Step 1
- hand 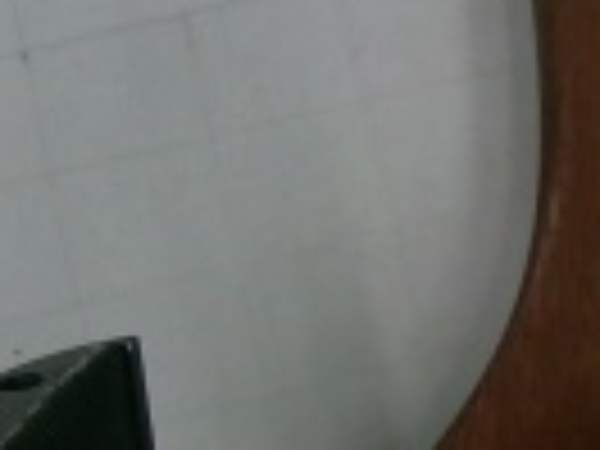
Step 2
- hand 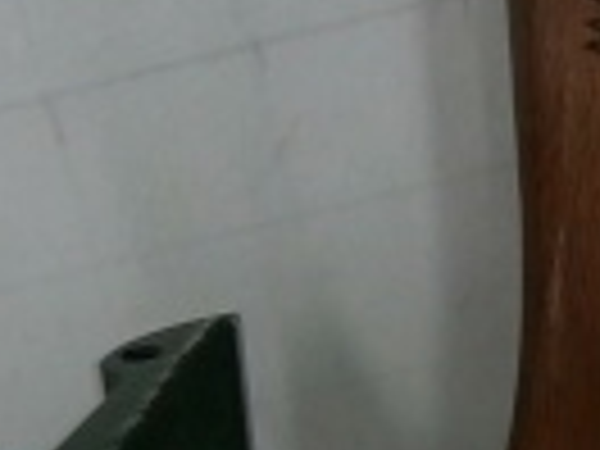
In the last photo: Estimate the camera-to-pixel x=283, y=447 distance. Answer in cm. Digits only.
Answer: 11.4
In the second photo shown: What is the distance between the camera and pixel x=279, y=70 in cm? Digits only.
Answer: 11.0
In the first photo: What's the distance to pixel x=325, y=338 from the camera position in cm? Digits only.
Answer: 14.0
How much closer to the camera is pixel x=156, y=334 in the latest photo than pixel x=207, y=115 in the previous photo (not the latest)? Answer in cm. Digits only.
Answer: 3.8
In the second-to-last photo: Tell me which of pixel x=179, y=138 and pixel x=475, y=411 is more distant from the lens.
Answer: pixel x=179, y=138
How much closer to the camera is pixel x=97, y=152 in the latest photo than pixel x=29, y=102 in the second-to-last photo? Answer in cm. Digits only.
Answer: 4.0
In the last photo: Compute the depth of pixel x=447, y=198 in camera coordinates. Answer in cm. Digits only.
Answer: 10.8
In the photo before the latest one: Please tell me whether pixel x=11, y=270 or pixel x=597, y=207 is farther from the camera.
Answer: pixel x=11, y=270
